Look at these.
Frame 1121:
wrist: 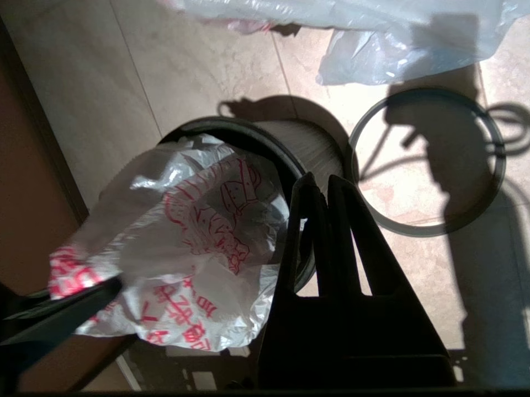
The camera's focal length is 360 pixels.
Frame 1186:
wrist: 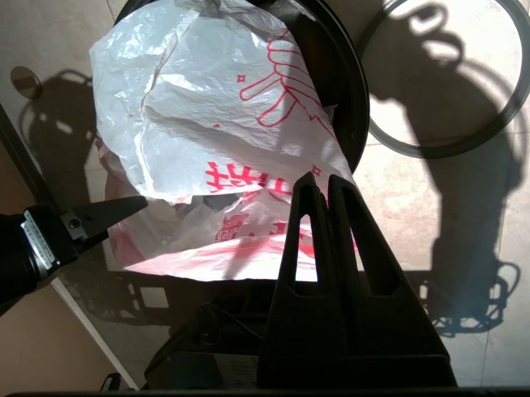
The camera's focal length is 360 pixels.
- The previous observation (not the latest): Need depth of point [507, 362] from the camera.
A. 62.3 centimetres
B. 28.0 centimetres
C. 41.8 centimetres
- A
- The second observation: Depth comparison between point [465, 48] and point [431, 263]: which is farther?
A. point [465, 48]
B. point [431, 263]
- B
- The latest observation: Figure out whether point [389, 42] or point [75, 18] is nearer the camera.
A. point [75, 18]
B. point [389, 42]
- B
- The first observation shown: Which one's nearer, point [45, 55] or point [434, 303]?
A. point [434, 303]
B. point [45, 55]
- A
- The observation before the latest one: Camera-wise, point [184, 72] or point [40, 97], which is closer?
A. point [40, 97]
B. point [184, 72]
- B
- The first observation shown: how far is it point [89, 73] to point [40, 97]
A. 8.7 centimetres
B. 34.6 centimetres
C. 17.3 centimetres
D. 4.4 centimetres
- C
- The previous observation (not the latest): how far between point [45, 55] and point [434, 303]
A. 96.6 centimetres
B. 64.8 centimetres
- A
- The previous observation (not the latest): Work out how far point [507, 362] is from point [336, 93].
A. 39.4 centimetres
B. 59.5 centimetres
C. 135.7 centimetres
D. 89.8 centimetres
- B
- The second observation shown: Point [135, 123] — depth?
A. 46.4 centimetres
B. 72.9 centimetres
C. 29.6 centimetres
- C
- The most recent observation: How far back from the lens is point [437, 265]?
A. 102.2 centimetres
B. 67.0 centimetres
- B
